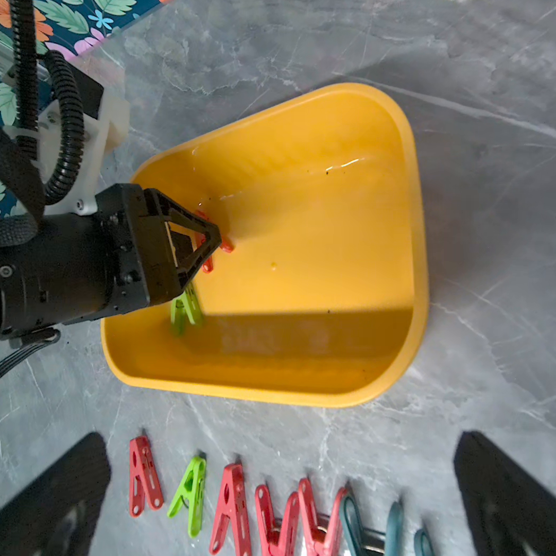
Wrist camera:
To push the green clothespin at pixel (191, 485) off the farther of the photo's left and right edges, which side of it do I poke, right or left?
left
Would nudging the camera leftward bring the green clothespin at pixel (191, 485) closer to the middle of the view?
yes
